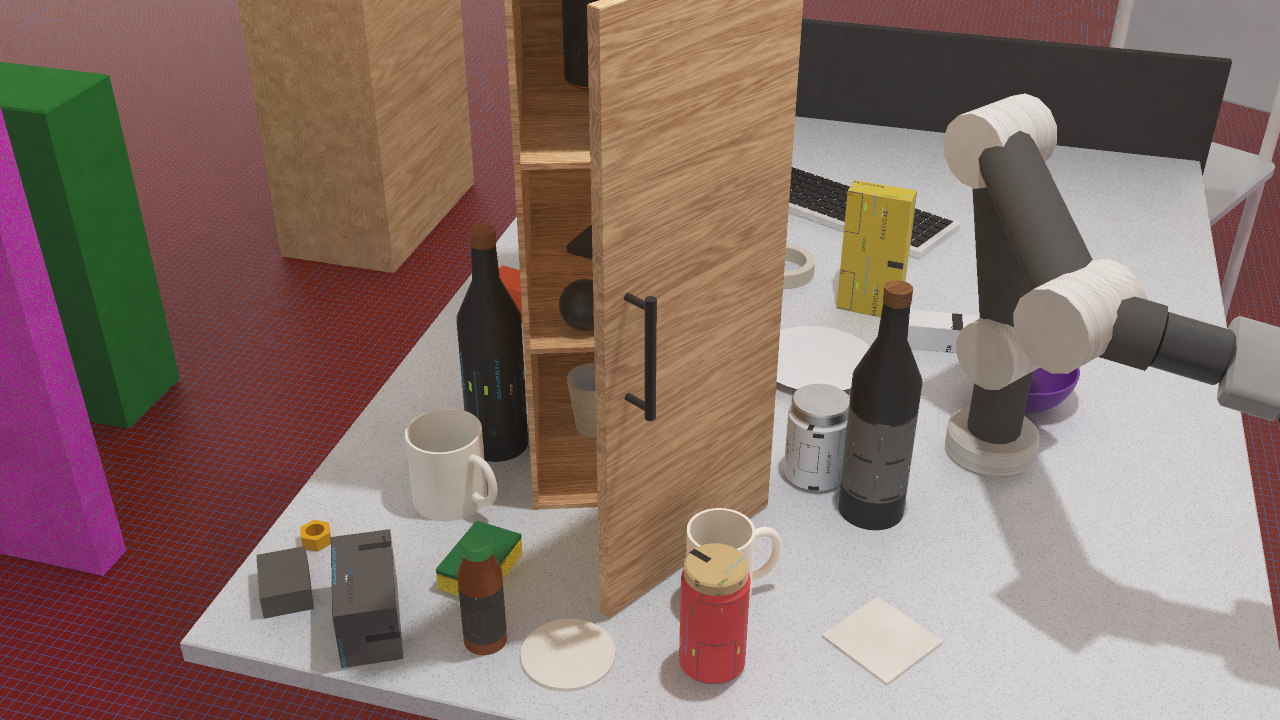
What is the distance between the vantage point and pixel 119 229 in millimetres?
2709

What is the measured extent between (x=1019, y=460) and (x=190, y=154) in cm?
314.1

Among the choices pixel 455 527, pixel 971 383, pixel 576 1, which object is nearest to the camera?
pixel 576 1

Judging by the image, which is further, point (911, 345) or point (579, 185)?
point (911, 345)

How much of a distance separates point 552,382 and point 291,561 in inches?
18.05

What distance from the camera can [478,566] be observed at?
1.295 m

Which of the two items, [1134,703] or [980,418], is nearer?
[1134,703]

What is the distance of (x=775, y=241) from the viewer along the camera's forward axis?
4.399ft

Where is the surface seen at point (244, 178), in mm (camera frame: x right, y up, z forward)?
(-1167, 535, 3885)

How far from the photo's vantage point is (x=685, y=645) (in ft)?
4.278

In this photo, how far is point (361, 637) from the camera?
131.9cm

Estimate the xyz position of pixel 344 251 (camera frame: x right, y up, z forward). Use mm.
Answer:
(-767, 281, 3417)

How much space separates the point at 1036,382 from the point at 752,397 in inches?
20.43

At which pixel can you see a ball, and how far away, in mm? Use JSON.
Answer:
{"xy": [578, 304], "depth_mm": 1416}

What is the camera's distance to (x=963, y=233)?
6.955 feet

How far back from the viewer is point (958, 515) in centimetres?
153.7

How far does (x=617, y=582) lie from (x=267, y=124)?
2.251 m

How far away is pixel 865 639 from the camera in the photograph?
4.480ft
